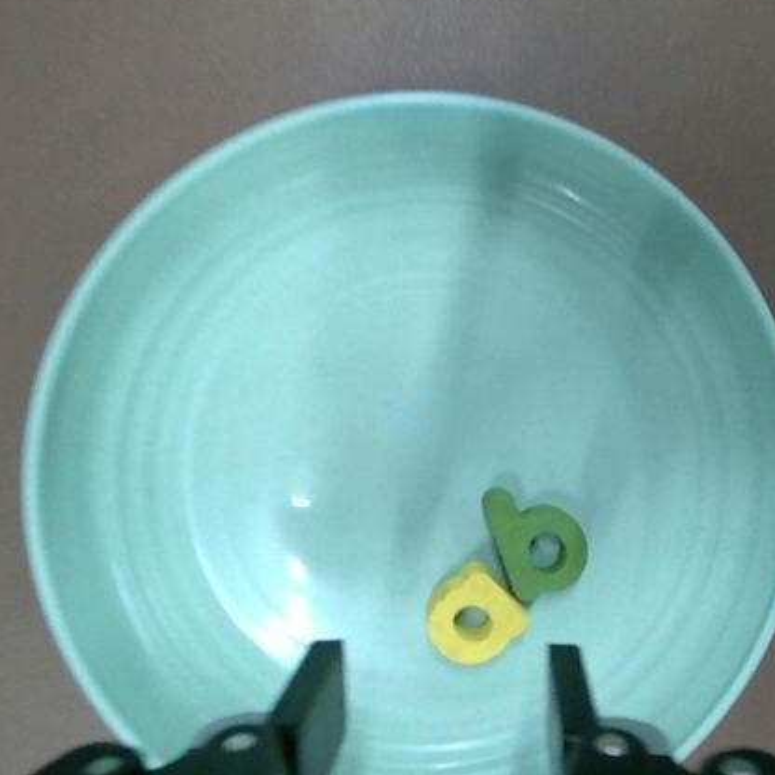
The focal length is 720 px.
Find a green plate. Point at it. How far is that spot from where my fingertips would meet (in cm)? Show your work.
Where the fingertips would meet: at (448, 684), depth ≈ 16.4 cm
Green plate: at (176, 345), depth ≈ 18.9 cm
Forward = object depth − fingertip depth = 18.9 − 16.4 = 2.5 cm
Right of the fingertips ≈ -7.4 cm
Down from the fingertips ≈ -8.0 cm
Total distance = √(forward² + right² + down²) = √(2.5² + (-7.4)² + (-8.0)²) = 11.2 cm
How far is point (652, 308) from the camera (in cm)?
20.4
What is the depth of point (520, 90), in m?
0.207
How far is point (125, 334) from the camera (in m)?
0.182
